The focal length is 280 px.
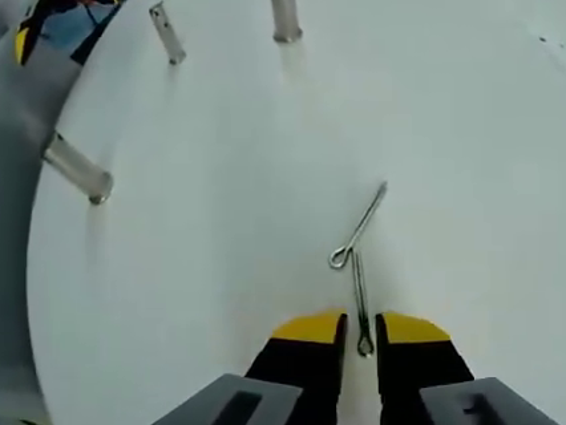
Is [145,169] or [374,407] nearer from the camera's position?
[374,407]

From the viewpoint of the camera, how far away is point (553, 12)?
197mm

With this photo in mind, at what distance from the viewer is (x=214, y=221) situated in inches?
6.22

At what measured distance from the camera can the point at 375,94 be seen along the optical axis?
0.564 ft

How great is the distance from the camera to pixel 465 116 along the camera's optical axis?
15.3 centimetres

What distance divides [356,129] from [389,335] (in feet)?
0.40

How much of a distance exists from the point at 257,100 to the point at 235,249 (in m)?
0.10

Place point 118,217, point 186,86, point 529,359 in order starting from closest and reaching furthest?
point 529,359, point 118,217, point 186,86

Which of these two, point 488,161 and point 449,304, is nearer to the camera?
point 449,304

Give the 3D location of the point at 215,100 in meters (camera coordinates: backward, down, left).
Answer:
(-0.197, -0.082, 0.054)

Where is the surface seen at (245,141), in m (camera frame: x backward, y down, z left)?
(-0.176, -0.045, 0.025)

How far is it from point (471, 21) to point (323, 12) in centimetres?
15.9

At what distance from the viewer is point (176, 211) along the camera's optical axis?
0.17m

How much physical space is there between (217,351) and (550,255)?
195 millimetres

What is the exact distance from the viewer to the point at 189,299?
0.14 meters

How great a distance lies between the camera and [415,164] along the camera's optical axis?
14.7 centimetres

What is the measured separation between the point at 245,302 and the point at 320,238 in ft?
0.17

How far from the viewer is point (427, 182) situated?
0.14 m

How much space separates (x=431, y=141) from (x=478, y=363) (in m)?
0.13

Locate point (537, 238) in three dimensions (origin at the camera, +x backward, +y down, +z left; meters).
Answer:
(-0.113, 0.019, -0.145)

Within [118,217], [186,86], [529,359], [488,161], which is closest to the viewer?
[529,359]

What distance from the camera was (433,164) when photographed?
145 millimetres

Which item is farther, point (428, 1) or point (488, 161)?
point (428, 1)
